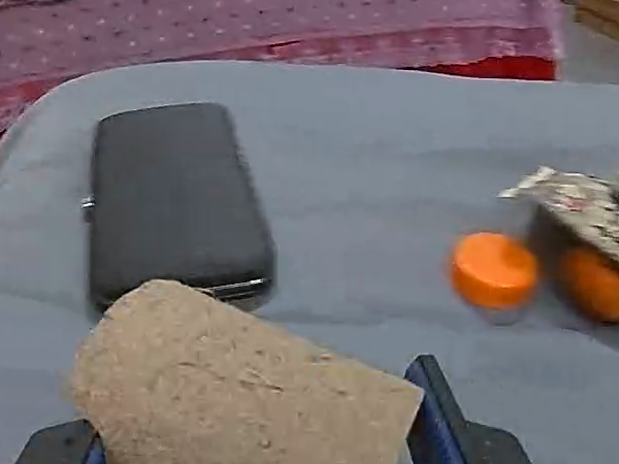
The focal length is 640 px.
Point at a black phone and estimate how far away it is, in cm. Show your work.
Pixel: (176, 203)
Endpoints: (84, 212), (262, 203)
Span in the image = sqrt((262 - 84)^2 + (212 - 203)^2) = 178 px
Real span ≈ 8.6 cm
Depth = focal length * real span / span in the image = 640 * 8.6 / 178 = 30.9 cm
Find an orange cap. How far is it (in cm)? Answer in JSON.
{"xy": [494, 268], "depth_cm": 27.1}
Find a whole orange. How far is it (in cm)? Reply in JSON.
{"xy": [605, 284], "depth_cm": 25.2}
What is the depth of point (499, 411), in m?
0.22
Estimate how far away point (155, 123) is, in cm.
36.5
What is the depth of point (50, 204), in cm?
32.7
